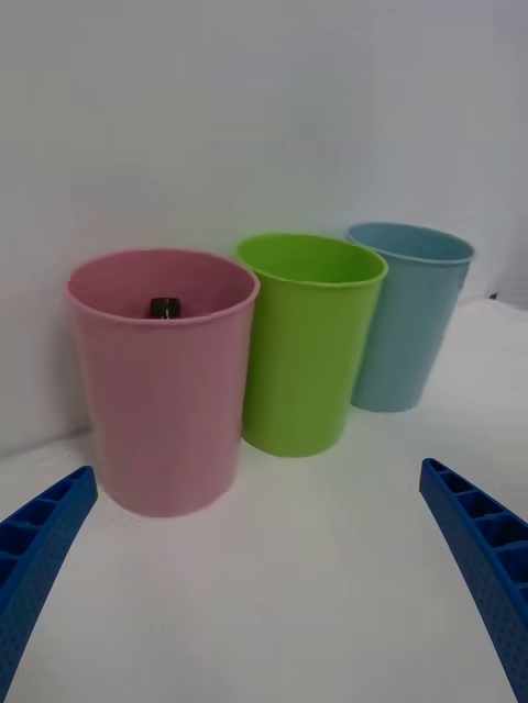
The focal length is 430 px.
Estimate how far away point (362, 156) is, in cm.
55.4
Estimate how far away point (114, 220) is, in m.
0.419
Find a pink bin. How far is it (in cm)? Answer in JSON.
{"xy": [165, 397], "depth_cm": 34.9}
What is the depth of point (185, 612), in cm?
35.2
